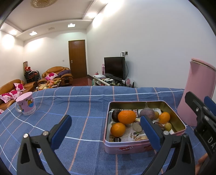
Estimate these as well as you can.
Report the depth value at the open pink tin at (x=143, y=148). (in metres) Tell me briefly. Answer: 0.13 metres or so.
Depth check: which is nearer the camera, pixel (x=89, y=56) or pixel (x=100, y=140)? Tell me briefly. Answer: It looks like pixel (x=100, y=140) is nearer.
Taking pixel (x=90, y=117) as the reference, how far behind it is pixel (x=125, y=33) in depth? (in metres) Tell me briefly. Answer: Estimated 1.08 metres.
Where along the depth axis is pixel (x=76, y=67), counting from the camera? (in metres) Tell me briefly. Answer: Looks like 4.06 metres.
